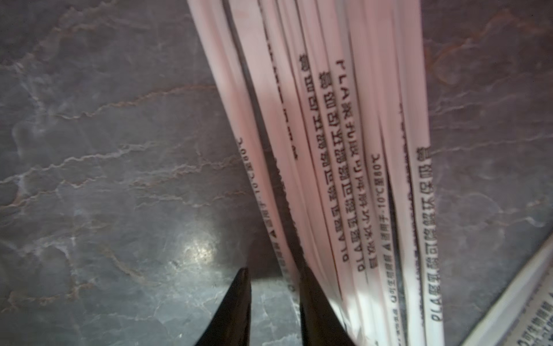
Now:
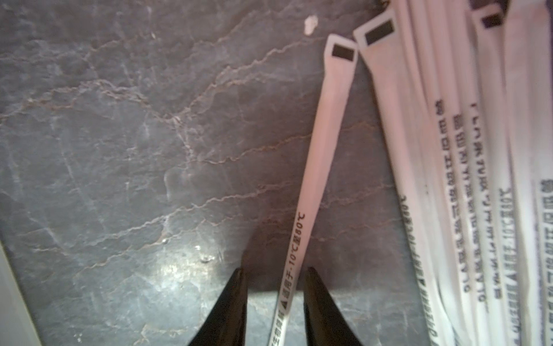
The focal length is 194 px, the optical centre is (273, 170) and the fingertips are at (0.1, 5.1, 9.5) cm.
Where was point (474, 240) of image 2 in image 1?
[348, 209]
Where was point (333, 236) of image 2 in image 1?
[207, 202]
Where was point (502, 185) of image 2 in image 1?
[374, 152]
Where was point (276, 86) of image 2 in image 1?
[129, 33]
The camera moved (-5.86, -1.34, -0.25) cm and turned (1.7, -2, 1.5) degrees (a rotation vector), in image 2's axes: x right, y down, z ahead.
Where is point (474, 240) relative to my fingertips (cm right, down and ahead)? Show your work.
Same point in image 1: (348, 209)
Lens distortion: small
Without the rotation = (348, 209) rotated by (-1.7, 2, -1.5) degrees = (358, 214)
Parallax in x = 358 - 474 = -116 px
Pixels from centre = 358 - 273 = 85 px
Depth = (focal length · move right - pixels from centre · move ahead) / parallax = (194 · (-5.86) - 85 · (-0.25)) / (-116) = (-1136.84 - (-21.25)) / (-116) = -1115.59 / (-116) = 9.6 cm
Right of the camera ≈ 10.0 cm
Down from the camera ≈ 3.3 cm
Offset = (right, down, depth) - fingertips = (10.0, 3.3, 9.6) - (0.1, 5.1, 9.5) = (9.9, -1.8, 0.1) cm
Would closing now pinch that exact spot? no
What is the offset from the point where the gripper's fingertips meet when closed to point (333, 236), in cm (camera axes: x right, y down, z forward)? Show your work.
Same point in image 1: (207, 202)
Lens distortion: small
Without the rotation = (207, 202) rotated by (-1.7, 2, -1.5) degrees = (215, 209)
Parallax in x = 215 - 333 = -118 px
Pixels from centre = 215 - 273 = -58 px
Depth = (focal length · move right - pixels from centre · move ahead) / parallax = (194 · (-5.86) - (-58) · (-0.25)) / (-118) = (-1136.84 - 14.5) / (-118) = -1151.34 / (-118) = 9.8 cm
Right of the camera ≈ 3.0 cm
Down from the camera ≈ 3.1 cm
Offset = (right, down, depth) - fingertips = (3.0, 3.1, 9.8) - (0.1, 5.1, 9.5) = (2.9, -2.0, 0.3) cm
Would closing now pinch that exact spot? maybe
